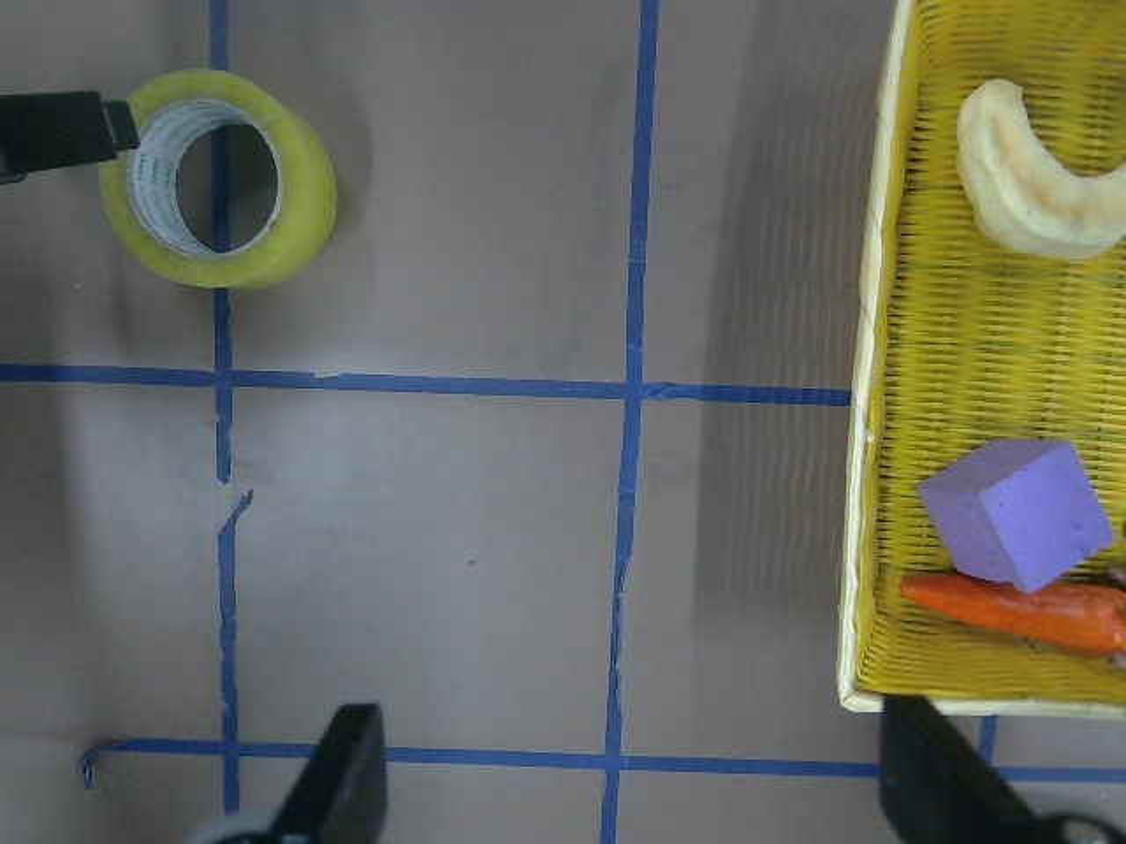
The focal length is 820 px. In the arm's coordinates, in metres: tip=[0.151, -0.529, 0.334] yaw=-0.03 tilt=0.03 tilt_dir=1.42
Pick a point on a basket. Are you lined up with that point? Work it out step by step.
Basket: pixel (987, 343)
Spot straight below the gripper: (590, 478)
Error right in the image ≈ 0.233 m
Error up in the image ≈ 0.076 m
Image right, in the arm's axes = (cos(yaw), sin(yaw)) = (cos(-0.03), sin(-0.03)) = (1.000, -0.030)
Image up, in the arm's axes = (-sin(yaw), cos(yaw)) = (0.030, 1.000)
Move = error right × image right + error up × image up = 0.233 × (1.000, -0.030) + 0.076 × (0.030, 1.000) = (0.235, 0.069) m
Goal = tip + move = (0.151, -0.529) + (0.235, 0.069) = (0.386, -0.460) m
Distance to move = √(0.235² + 0.069²) = 0.245 m
Lined up (within 0.02 m)? 0.245 ≥ 0.02, so no
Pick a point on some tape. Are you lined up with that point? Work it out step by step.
Tape: pixel (185, 104)
Spot straight below the gripper: (590, 478)
Error right in the image ≈ -0.205 m
Error up in the image ≈ 0.208 m
Image right, in the arm's axes = (cos(yaw), sin(yaw)) = (cos(-0.03), sin(-0.03)) = (1.000, -0.030)
Image up, in the arm's axes = (-sin(yaw), cos(yaw)) = (0.030, 1.000)
Move = error right × image right + error up × image up = -0.205 × (1.000, -0.030) + 0.208 × (0.030, 1.000) = (-0.199, 0.214) m
Goal = tip + move = (0.151, -0.529) + (-0.199, 0.214) = (-0.048, -0.315) m
Distance to move = √((-0.199)² + 0.214²) = 0.292 m
Lined up (within 0.02 m)? 0.292 ≥ 0.02, so no
